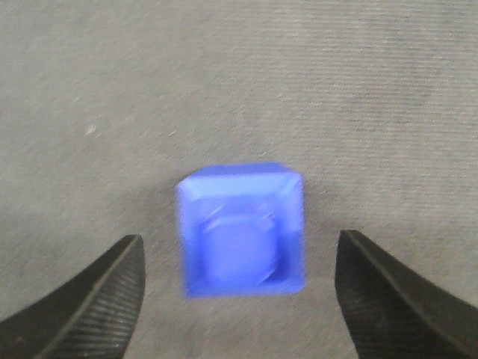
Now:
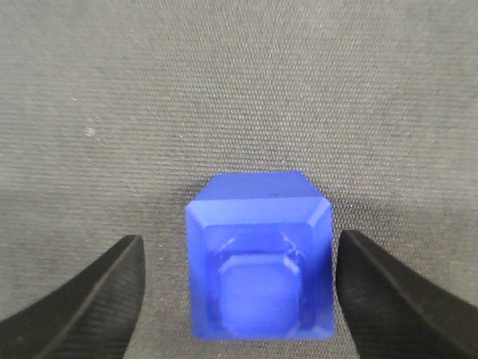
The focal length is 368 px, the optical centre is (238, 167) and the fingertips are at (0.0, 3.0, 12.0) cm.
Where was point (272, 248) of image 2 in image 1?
[252, 213]
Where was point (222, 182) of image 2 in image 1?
[211, 169]
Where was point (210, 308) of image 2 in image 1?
[199, 268]
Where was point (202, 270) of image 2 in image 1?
[193, 235]
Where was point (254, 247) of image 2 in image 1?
[237, 213]
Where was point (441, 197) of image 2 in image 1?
[401, 183]
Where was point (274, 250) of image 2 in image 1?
[254, 215]
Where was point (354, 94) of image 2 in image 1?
[325, 94]
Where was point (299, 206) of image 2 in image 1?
[276, 180]
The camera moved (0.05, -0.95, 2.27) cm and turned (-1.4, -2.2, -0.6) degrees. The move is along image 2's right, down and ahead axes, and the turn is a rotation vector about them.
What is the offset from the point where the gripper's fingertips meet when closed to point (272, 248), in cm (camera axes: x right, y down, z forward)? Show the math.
Match in image 1: (252, 213)
Lens distortion: small
With the camera's turn undone = (252, 213) rotated by (1.4, 2.2, 0.6) degrees = (266, 204)
Shift in y = 204 − 248 = -44 px
Pixels from centre = 204 − 167 = 37 px
Depth = (focal length × move down − pixels from centre × move ahead) ÷ shift = (368 × (-0.95) − 37 × 2.27) ÷ (-44) = (-349.6 − 83.99) ÷ (-44) = -433.59 ÷ (-44) = 9.9 cm
Right of the camera = (x − centre x) × depth ÷ focal length = (272 − 238) × 9.9 ÷ 368 = 0.9 cm
Down from the camera = (y − centre y) × depth ÷ focal length = (248 − 167) × 9.9 ÷ 368 = 2.2 cm
From the fingertips = (right, down, depth) − fingertips = (0.9, 2.2, 9.9) − (0.0, 3.0, 12.0) = (0.9, -0.8, -2.1) cm
Between the fingers? maybe
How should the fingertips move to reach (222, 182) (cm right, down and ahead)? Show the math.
Match in image 1: (211, 169)
Lens distortion: small
With the camera's turn undone = (211, 169) rotated by (1.4, 2.2, 0.6) degrees = (225, 160)
Shift in y = 160 − 182 = -22 px
Pixels from centre = 160 − 167 = -7 px
Depth = (focal length × move down − pixels from centre × move ahead) ÷ shift = (368 × (-0.95) − (-7) × 2.27) ÷ (-22) = (-349.6 − (-15.89)) ÷ (-22) = -333.71 ÷ (-22) = 15.2 cm
Right of the camera = (x − centre x) × depth ÷ focal length = (222 − 238) × 15.2 ÷ 368 = -0.7 cm
Down from the camera = (y − centre y) × depth ÷ focal length = (182 − 167) × 15.2 ÷ 368 = 0.6 cm
From the fingertips = (right, down, depth) − fingertips = (-0.7, 0.6, 15.2) − (0.0, 3.0, 12.0) = (-0.7, -2.4, 3.2) cm
Between the fingers? no
